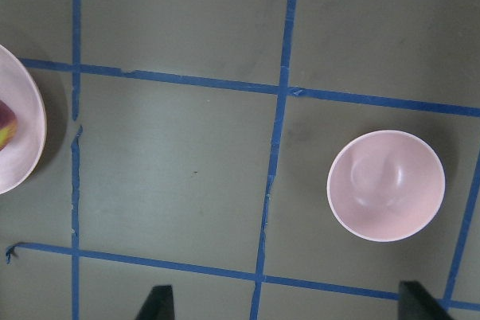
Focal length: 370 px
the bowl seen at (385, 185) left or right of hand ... right
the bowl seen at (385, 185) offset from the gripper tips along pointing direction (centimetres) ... 28
